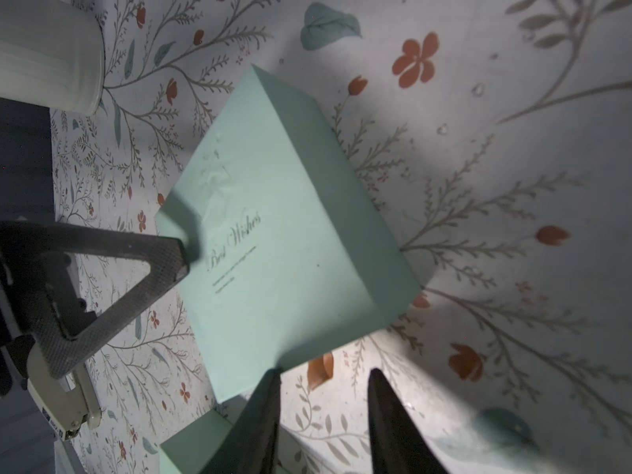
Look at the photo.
Point x=544, y=235 is how far from the jewelry box @ x=286, y=245? 7.7 centimeters
How far into the scene is the jewelry box @ x=286, y=245, counting from the camera? 8.4 centimeters
Would you say point x=544, y=235 is behind point x=169, y=40, depth-wise, from the camera's view? Yes or no? No
Range to point x=181, y=445? 16.1 centimeters
Which one is closer up, point x=181, y=91 or point x=533, y=241? Point x=533, y=241
what is distance of point x=618, y=321 to the camera 6.8 centimeters
